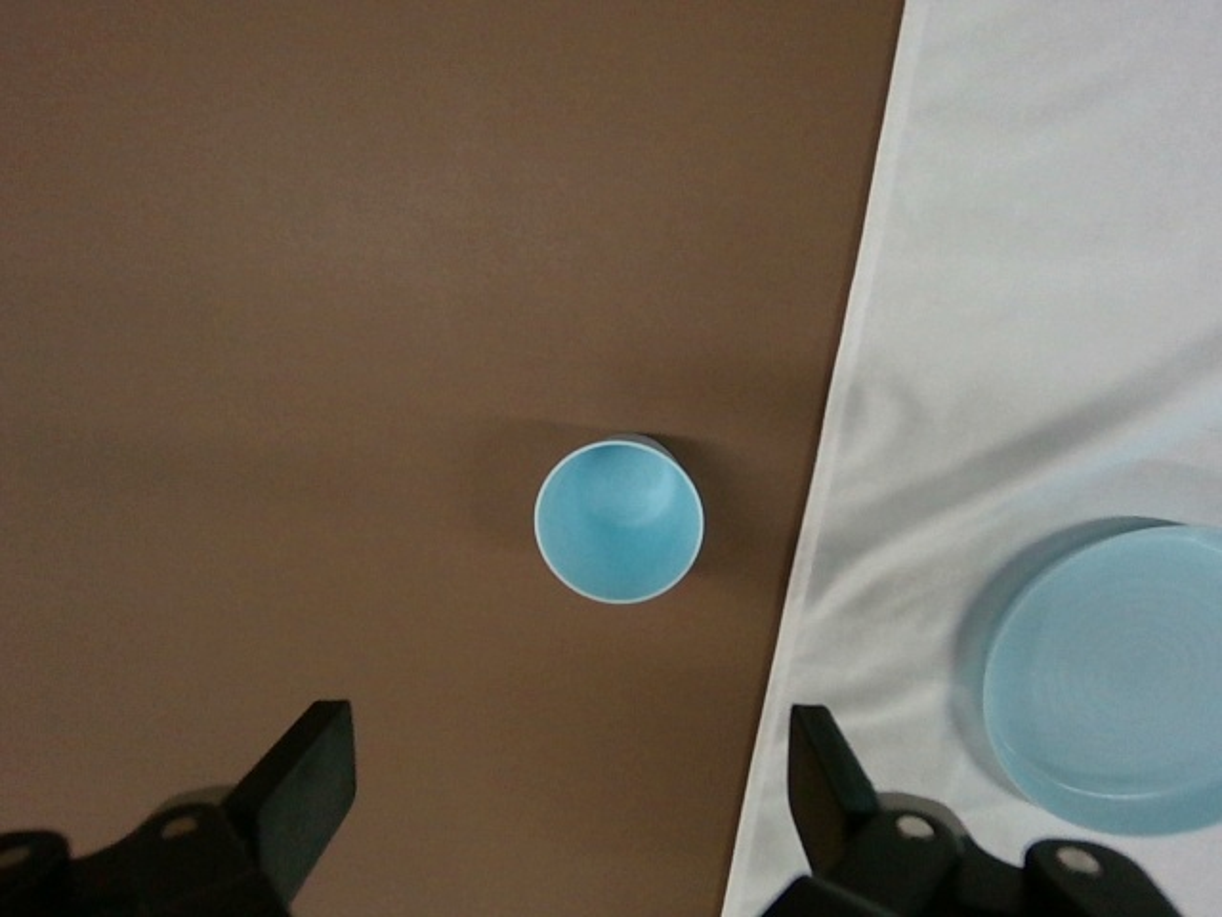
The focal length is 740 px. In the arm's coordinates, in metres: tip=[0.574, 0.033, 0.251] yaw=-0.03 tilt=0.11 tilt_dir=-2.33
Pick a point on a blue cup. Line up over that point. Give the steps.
Blue cup: pixel (617, 507)
Going straight down, the gripper lands at: (631, 500)
Gap right in the image ~ -0.008 m
Gap up in the image ~ -0.004 m
Image right, in the arm's axes = (cos(yaw), sin(yaw)) = (cos(-0.03), sin(-0.03)) = (1.000, -0.030)
Image up, in the arm's axes = (-sin(yaw), cos(yaw)) = (0.030, 1.000)
Move = gap right * image right + gap up * image up = -0.008 * (1.000, -0.030) + (-0.004) * (0.030, 1.000) = (-0.008, -0.004) m
Goal = tip + move = (0.574, 0.033) + (-0.008, -0.004) = (0.566, 0.029) m
Distance to move = sqrt((-0.008)**2 + (-0.004)**2) = 0.009 m
Lined up before the move (within 0.02 m)? 0.009 < 0.02, so yes
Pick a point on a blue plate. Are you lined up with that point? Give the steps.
Blue plate: pixel (1104, 654)
Going straight down, the gripper lands at: (631, 500)
Gap right in the image ~ 0.267 m
Gap up in the image ~ -0.090 m
Image right, in the arm's axes = (cos(yaw), sin(yaw)) = (cos(-0.03), sin(-0.03)) = (1.000, -0.030)
Image up, in the arm's axes = (-sin(yaw), cos(yaw)) = (0.030, 1.000)
Move = gap right * image right + gap up * image up = 0.267 * (1.000, -0.030) + (-0.090) * (0.030, 1.000) = (0.264, -0.098) m
Goal = tip + move = (0.574, 0.033) + (0.264, -0.098) = (0.838, -0.065) m
Distance to move = sqrt(0.264**2 + (-0.098)**2) = 0.282 m
Lined up (within 0.02 m)? 0.282 >= 0.02, so no
